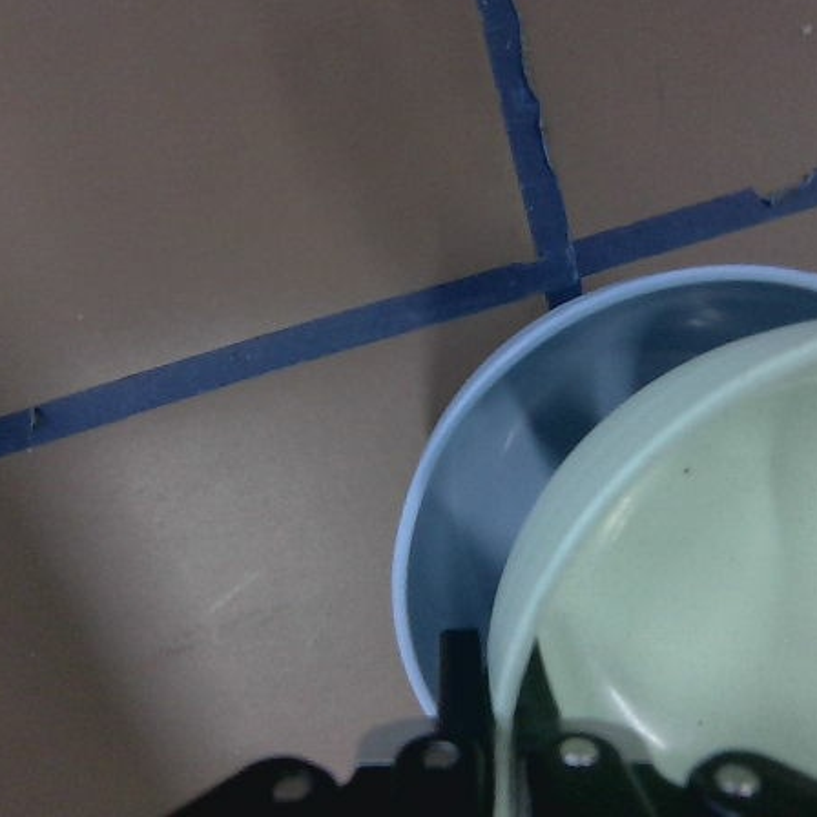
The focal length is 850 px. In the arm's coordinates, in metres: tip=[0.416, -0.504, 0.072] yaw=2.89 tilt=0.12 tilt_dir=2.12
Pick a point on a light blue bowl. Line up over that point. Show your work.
Light blue bowl: pixel (558, 378)
Going straight down, the gripper lands at: (450, 563)
Offset right in the image ≈ 0.029 m
Offset up in the image ≈ 0.046 m
Image right, in the arm's axes = (cos(yaw), sin(yaw)) = (cos(2.89), sin(2.89)) = (-0.969, 0.249)
Image up, in the arm's axes = (-sin(yaw), cos(yaw)) = (-0.249, -0.969)
Move = offset right * image right + offset up * image up = 0.029 * (-0.969, 0.249) + 0.046 * (-0.249, -0.969) = (-0.040, -0.037) m
Goal = tip + move = (0.416, -0.504) + (-0.040, -0.037) = (0.376, -0.541) m
Distance to move = sqrt((-0.040)^2 + (-0.037)^2) = 0.054 m
Lined up to begin with (within 0.02 m)? 0.054 >= 0.02, so no
